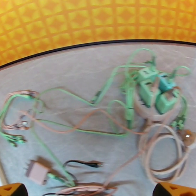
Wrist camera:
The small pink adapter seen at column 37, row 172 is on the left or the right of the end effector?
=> Left for the small pink adapter seen at column 37, row 172.
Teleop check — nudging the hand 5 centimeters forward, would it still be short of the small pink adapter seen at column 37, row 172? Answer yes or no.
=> Yes.
